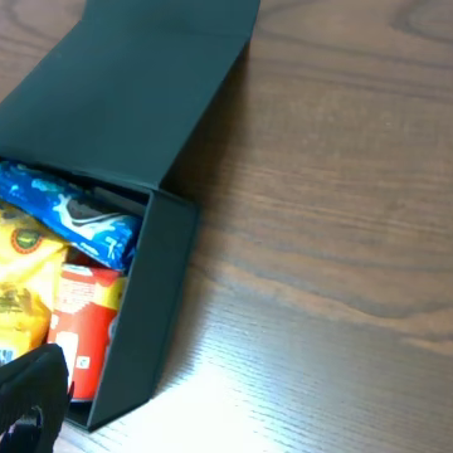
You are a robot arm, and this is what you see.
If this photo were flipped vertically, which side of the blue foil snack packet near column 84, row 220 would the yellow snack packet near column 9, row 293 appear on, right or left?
Left.
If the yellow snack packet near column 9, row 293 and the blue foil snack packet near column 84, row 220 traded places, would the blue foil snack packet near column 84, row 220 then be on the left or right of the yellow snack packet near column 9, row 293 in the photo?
Left.
